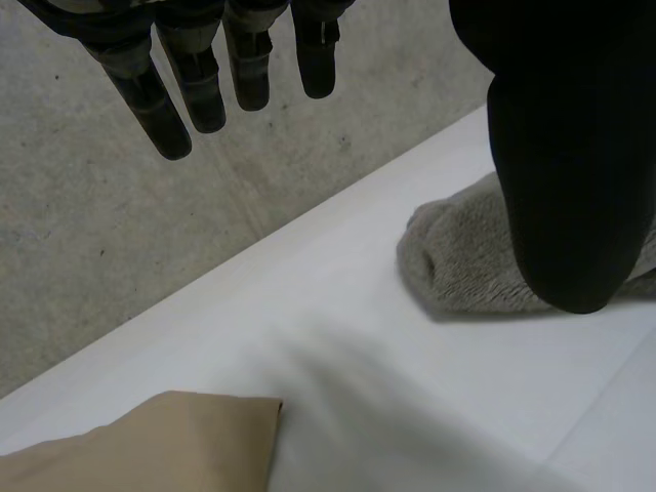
1. distance from the surface at (466,418) to the surface at (110,127)?
22.0 inches.
2. Next: the surface at (466,418) or the surface at (556,455), which is closer to the camera?
The surface at (556,455).
3. For this image, determine the depth of the surface at (277,46).
25.0 inches.
